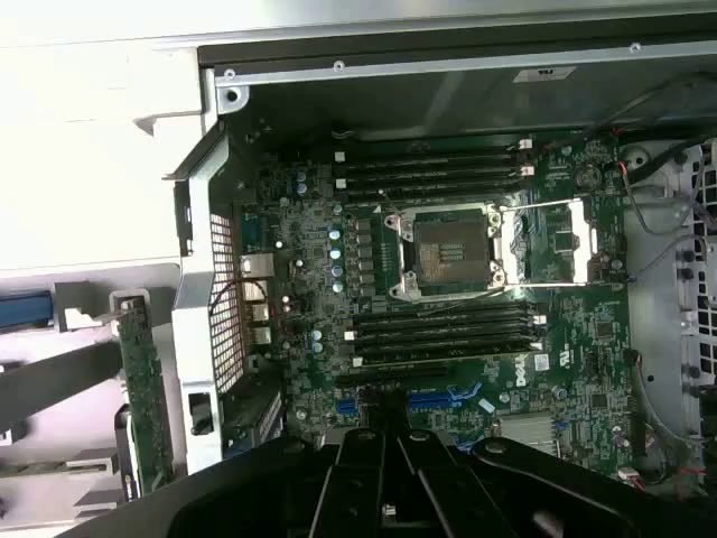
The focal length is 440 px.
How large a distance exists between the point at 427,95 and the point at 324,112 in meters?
0.065

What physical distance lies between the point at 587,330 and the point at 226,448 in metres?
0.288

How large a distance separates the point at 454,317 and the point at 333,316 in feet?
0.318

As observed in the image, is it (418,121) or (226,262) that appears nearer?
(226,262)

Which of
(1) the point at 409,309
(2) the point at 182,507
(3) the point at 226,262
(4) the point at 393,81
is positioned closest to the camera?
(2) the point at 182,507

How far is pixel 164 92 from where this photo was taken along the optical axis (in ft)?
0.658

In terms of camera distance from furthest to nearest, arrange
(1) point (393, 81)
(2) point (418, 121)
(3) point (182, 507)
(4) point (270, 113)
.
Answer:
(2) point (418, 121), (4) point (270, 113), (1) point (393, 81), (3) point (182, 507)

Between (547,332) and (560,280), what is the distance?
4.3cm

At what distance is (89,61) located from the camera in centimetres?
36.3

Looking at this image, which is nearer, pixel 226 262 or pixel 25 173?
pixel 226 262

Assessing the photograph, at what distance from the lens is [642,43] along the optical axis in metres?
0.214

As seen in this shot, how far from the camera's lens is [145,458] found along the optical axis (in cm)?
30.0

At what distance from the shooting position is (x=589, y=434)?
359 millimetres

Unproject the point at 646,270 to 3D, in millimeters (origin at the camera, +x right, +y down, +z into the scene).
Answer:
(246, -3, 370)

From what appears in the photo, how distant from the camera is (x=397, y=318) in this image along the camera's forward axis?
352mm

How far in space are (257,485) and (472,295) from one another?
0.288 m

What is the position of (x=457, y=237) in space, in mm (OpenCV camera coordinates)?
(80, -30, 352)

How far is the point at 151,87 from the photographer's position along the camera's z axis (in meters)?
0.201

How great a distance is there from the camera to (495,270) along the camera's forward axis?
351 mm

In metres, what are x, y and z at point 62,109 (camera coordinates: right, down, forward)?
(-0.248, -0.138, 0.366)

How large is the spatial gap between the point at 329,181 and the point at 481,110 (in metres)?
0.123

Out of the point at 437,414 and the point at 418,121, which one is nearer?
the point at 418,121

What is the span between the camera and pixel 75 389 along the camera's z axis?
0.311 meters
